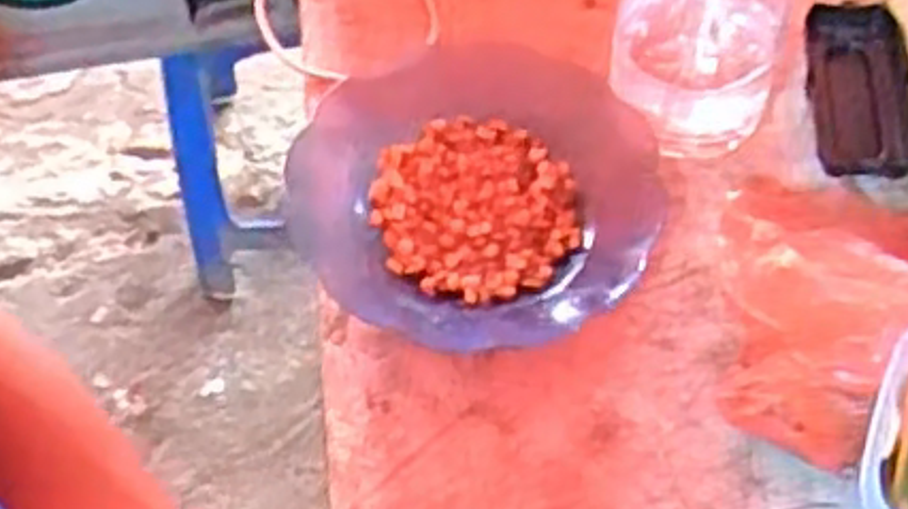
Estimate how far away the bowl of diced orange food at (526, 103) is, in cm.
62.9
